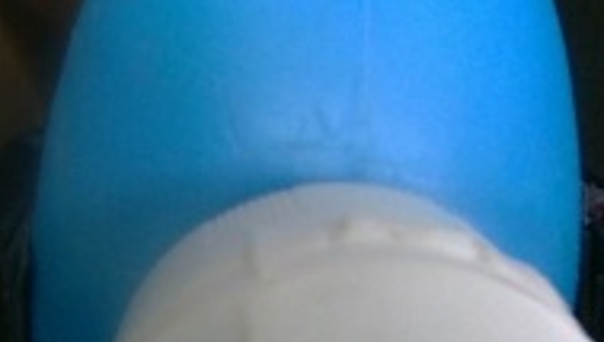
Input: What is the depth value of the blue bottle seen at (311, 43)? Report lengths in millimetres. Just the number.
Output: 72
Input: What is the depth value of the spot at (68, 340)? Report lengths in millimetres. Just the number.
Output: 77
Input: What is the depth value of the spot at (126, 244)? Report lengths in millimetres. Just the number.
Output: 73
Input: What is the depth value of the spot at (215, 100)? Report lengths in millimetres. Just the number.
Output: 71
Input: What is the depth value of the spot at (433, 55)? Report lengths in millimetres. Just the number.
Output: 76
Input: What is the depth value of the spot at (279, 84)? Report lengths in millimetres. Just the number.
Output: 72
